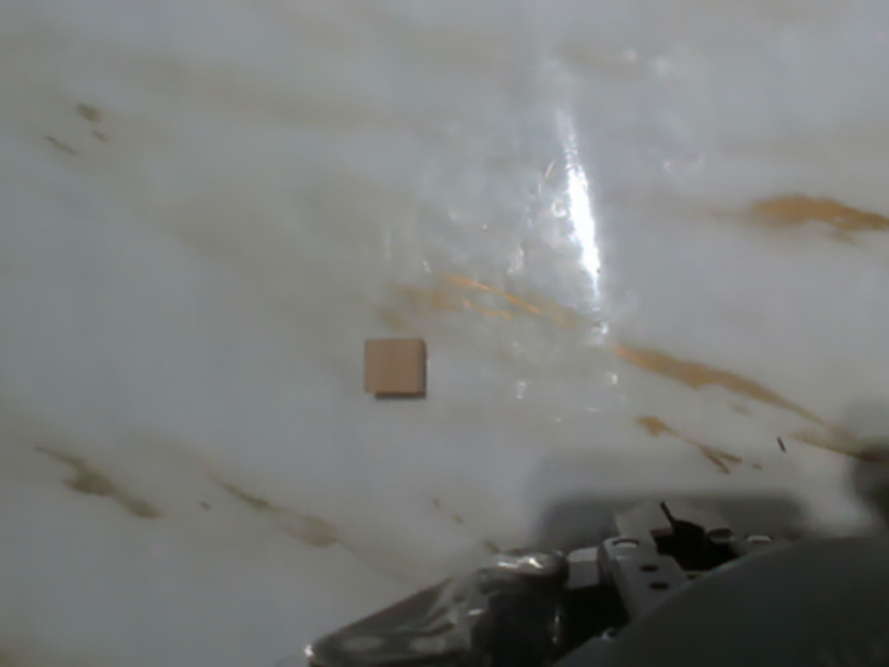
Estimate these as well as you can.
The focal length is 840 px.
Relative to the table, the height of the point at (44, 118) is 0mm.
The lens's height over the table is 317mm.
